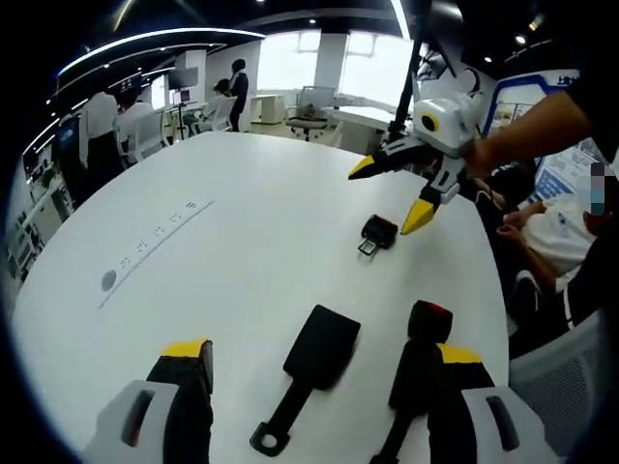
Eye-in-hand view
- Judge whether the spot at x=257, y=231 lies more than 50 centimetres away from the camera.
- No.
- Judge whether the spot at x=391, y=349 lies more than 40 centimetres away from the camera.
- No.
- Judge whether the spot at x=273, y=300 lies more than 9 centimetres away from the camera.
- Yes.
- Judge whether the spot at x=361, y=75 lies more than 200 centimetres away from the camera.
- Yes.
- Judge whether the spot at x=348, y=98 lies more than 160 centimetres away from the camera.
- Yes.
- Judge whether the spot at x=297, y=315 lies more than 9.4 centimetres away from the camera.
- Yes.
